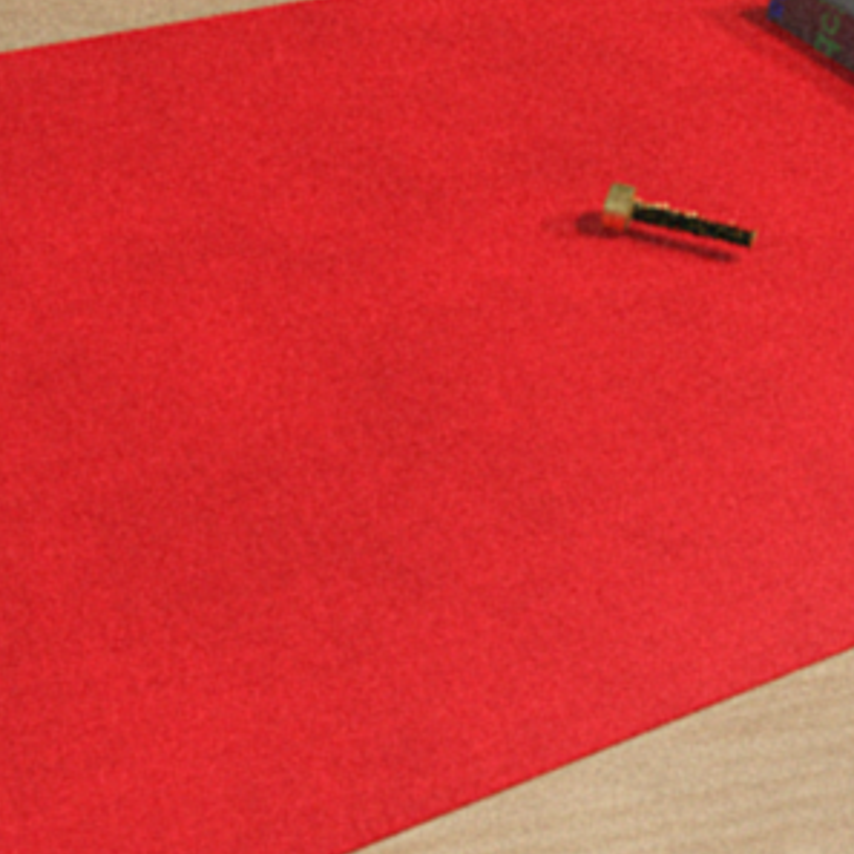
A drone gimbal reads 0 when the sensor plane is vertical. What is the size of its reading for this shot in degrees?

46 deg

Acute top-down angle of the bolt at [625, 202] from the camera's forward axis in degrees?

71 deg

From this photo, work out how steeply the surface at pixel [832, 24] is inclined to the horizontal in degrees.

89 deg

